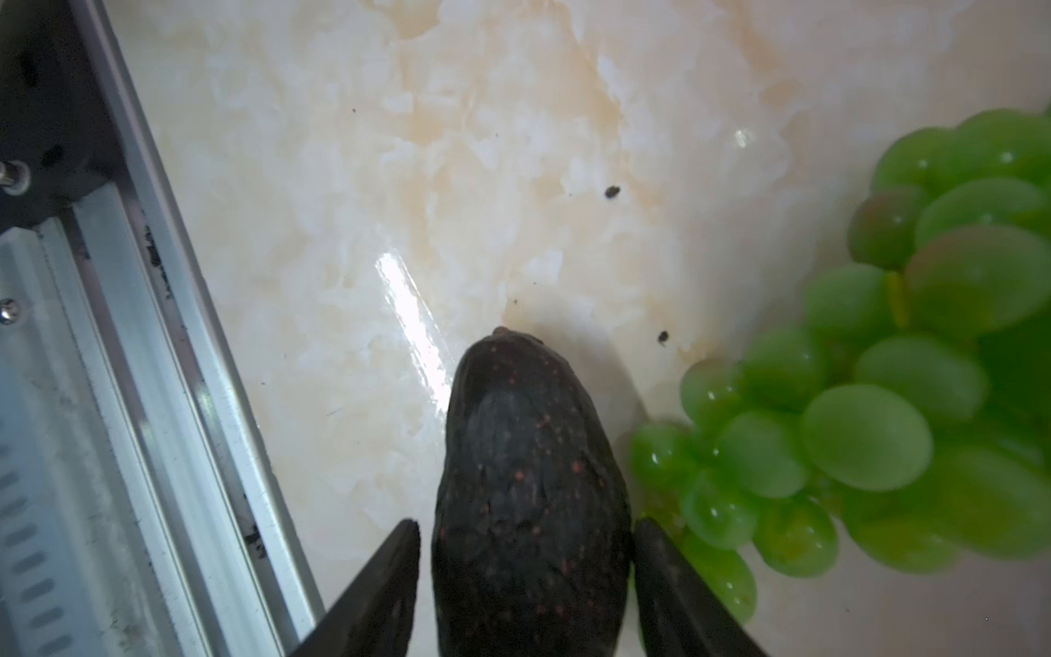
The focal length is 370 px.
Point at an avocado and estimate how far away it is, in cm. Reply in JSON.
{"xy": [531, 541], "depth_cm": 7.7}
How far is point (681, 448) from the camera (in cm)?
10.3
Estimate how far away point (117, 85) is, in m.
0.15
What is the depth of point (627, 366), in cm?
12.3
